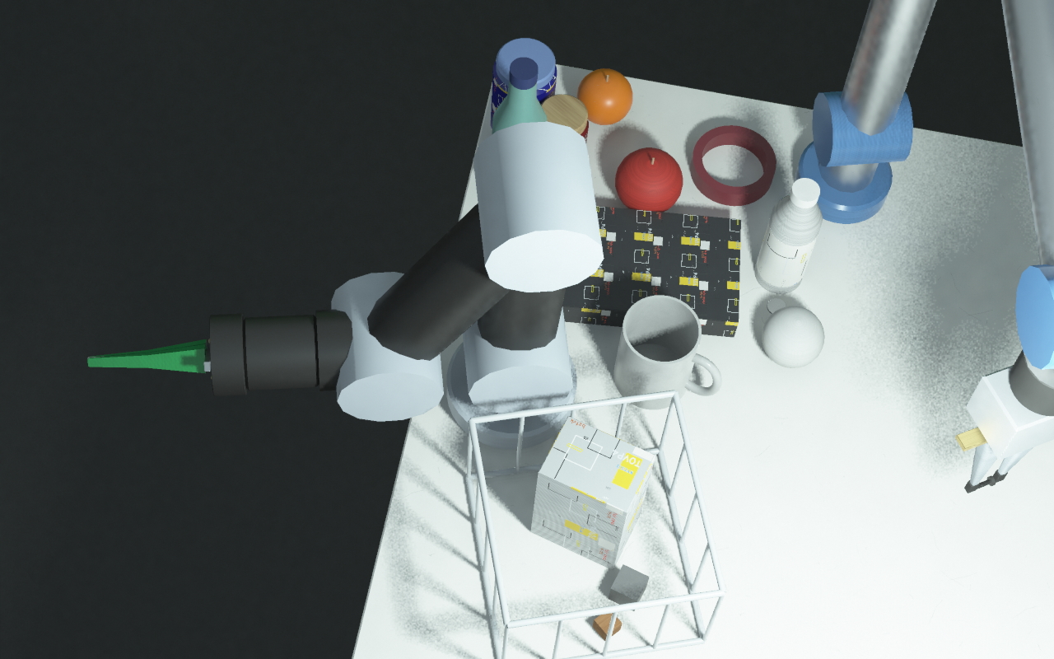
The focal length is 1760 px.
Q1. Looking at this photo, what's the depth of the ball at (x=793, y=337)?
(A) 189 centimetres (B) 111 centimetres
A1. (A) 189 centimetres

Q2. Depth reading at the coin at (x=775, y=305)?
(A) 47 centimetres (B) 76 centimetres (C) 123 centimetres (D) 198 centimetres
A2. (D) 198 centimetres

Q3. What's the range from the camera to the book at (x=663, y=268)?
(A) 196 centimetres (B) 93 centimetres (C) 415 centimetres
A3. (A) 196 centimetres

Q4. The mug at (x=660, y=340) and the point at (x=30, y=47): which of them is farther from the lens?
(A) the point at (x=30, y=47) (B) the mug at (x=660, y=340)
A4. (A) the point at (x=30, y=47)

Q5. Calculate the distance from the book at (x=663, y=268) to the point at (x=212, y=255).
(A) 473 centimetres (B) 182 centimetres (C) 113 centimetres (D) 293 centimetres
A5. (C) 113 centimetres

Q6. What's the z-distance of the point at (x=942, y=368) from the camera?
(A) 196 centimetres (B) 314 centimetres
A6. (A) 196 centimetres

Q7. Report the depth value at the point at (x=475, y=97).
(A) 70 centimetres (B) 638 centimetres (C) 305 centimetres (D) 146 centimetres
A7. (C) 305 centimetres

